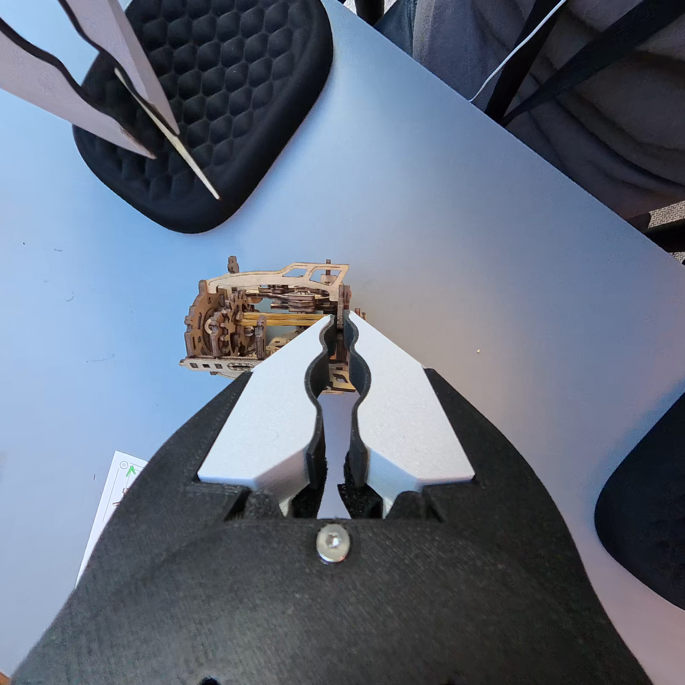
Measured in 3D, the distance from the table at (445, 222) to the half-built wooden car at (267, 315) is 14.4 cm.
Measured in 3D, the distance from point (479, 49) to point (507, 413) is 27.7 cm.
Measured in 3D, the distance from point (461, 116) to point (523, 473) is 23.5 cm.
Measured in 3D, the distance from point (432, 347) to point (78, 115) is 24.1 cm.
